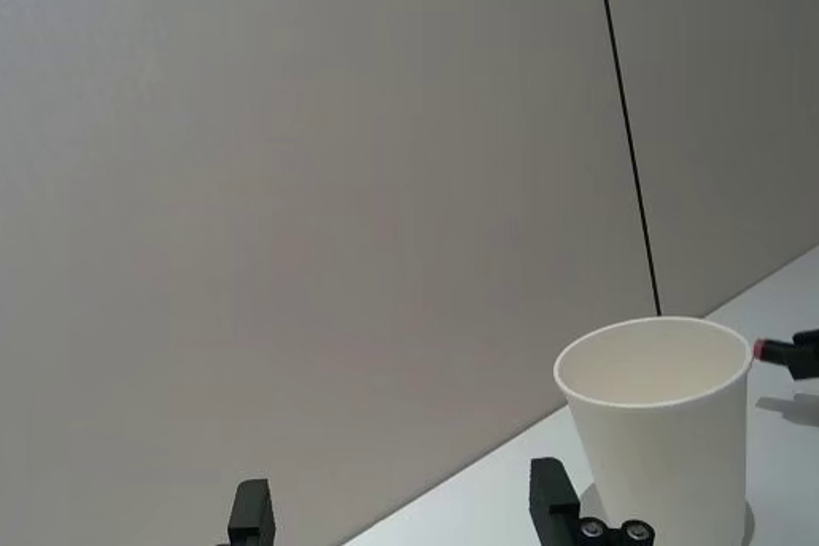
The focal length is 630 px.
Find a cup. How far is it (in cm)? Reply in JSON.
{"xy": [654, 387], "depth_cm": 32.3}
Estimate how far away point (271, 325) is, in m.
0.366
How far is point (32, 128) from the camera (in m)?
0.297
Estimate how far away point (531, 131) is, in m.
0.437
